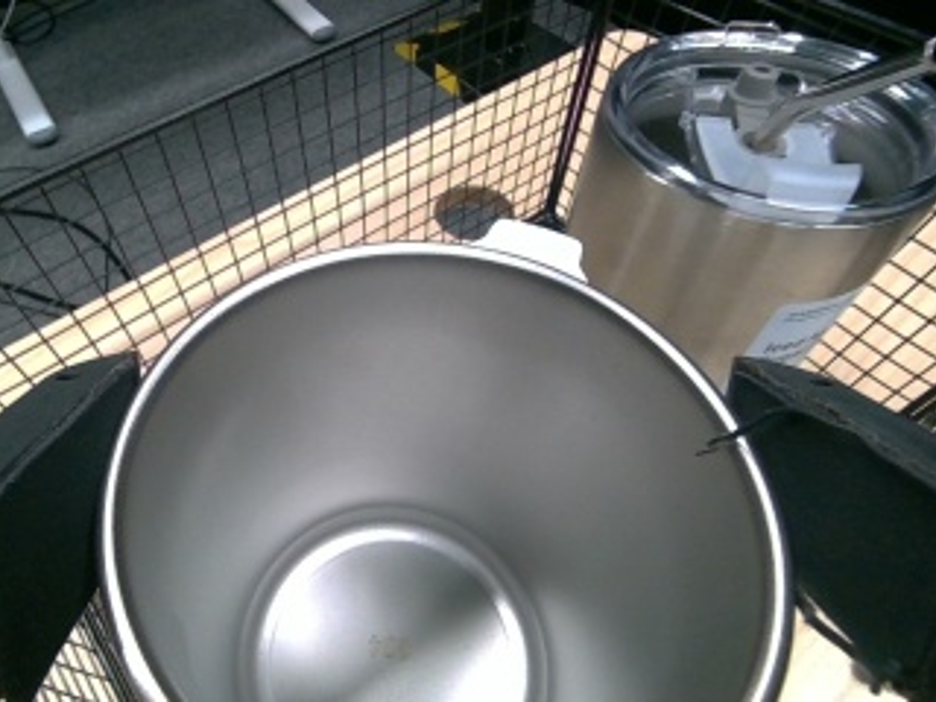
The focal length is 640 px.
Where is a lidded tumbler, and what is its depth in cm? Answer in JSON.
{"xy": [767, 206], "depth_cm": 14.4}
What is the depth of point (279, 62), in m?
1.610
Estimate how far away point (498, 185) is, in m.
0.408
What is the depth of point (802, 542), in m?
0.078
